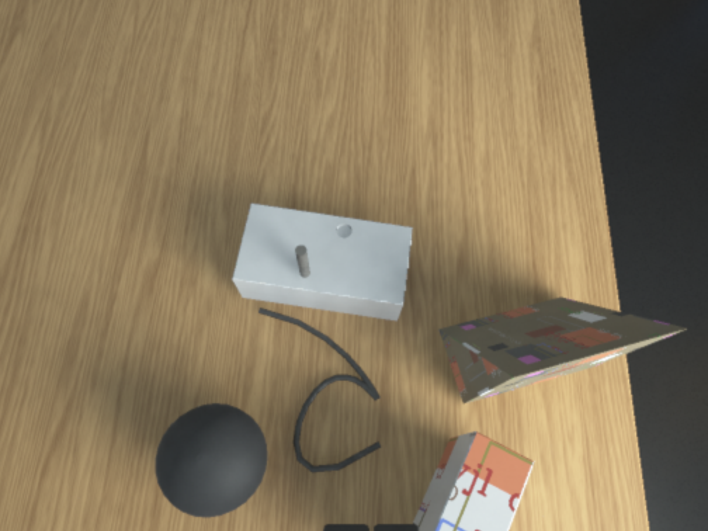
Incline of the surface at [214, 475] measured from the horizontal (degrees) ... 23°
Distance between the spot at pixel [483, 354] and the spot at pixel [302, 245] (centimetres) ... 12.9 cm
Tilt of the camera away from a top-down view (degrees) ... 21°
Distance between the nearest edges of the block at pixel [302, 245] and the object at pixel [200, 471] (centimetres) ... 8.2 cm
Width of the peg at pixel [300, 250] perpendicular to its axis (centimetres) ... 0.7 cm
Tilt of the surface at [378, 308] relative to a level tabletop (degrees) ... 89°
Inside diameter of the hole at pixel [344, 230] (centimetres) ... 1.1 cm
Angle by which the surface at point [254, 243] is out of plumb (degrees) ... 90°
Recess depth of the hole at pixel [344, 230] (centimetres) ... 0.3 cm
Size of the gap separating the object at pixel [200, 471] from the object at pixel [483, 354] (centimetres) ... 13.8 cm
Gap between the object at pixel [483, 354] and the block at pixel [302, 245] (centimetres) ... 3.2 cm
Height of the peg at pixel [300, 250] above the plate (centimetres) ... 4.0 cm
